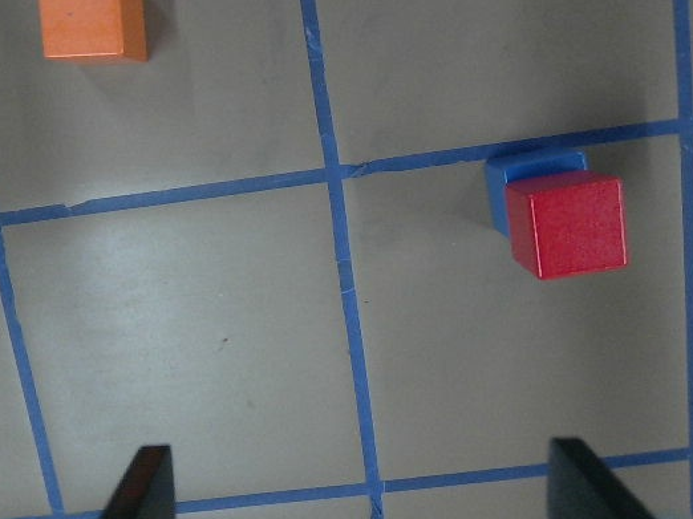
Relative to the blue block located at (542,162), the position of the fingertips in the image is lower.
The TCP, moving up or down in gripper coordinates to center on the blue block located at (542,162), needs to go 0.076 m up.
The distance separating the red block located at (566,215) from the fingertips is 0.225 m.
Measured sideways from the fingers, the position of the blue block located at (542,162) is 0.128 m right.
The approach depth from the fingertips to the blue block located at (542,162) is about 0.224 m.
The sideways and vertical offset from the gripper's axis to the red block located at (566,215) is 0.126 m right and 0.047 m up.
